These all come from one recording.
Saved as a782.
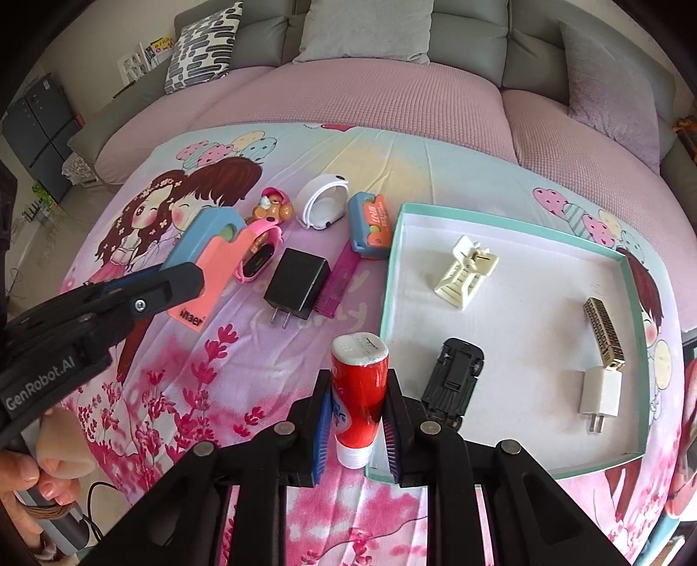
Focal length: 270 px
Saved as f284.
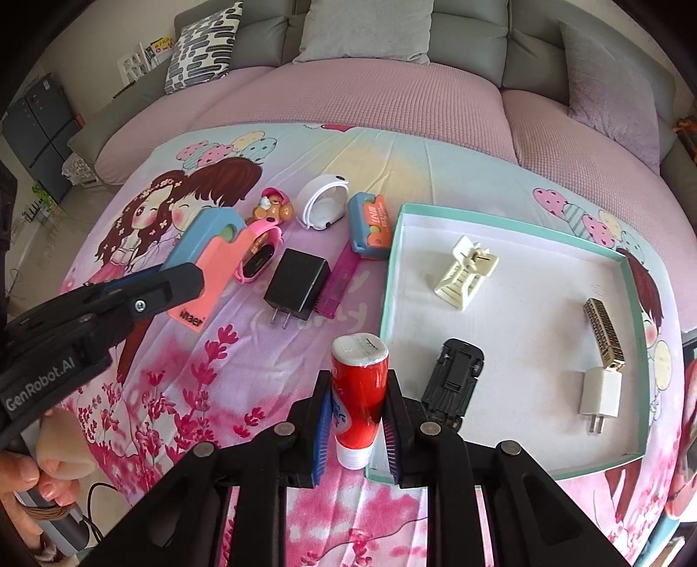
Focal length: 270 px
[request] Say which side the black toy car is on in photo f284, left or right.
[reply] right
